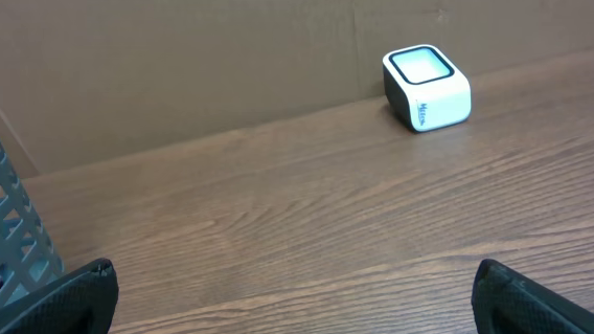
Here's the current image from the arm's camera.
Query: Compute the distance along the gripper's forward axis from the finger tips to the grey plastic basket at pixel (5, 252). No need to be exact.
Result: Estimated 5 in.
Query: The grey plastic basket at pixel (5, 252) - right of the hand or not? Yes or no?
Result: No.
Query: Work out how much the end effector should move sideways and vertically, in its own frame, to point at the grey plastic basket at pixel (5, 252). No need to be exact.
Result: Go 8 in to the left and 4 in down.
